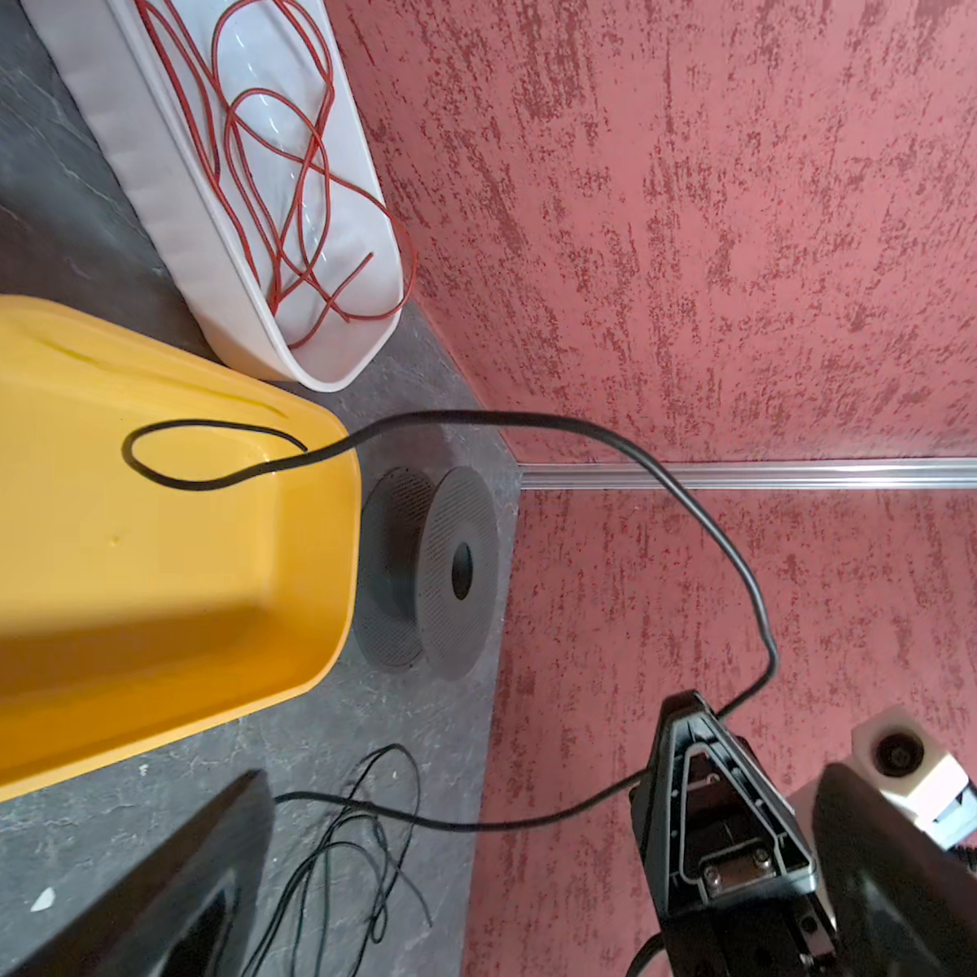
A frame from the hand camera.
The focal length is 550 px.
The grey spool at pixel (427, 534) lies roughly 39.9 centimetres from the fingertips.
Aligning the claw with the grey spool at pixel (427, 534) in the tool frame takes 9.5 centimetres to the left and 16.3 centimetres down.
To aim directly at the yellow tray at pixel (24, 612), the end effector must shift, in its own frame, down.
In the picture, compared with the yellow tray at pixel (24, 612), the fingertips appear lower.
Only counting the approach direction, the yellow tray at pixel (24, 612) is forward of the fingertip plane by 13.7 centimetres.
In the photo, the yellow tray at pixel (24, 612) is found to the left of the gripper.
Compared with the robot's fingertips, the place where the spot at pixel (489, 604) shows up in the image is higher.
